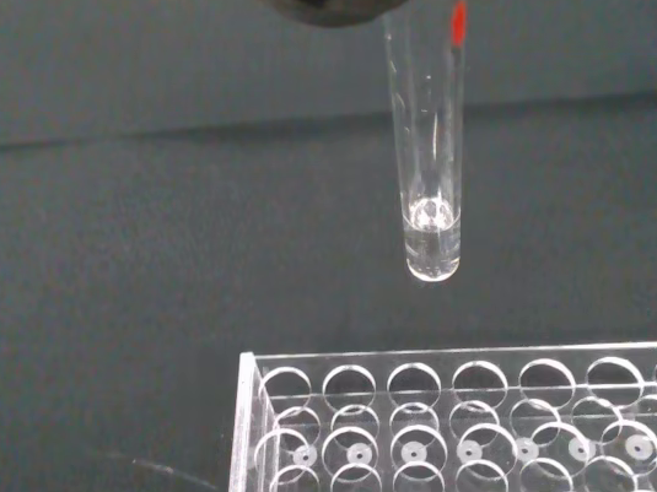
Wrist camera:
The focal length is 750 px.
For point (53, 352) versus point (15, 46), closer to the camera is point (53, 352).
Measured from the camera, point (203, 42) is 50.8 centimeters away.
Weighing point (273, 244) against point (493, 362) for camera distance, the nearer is point (493, 362).
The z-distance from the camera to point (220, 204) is 42.3 centimeters.
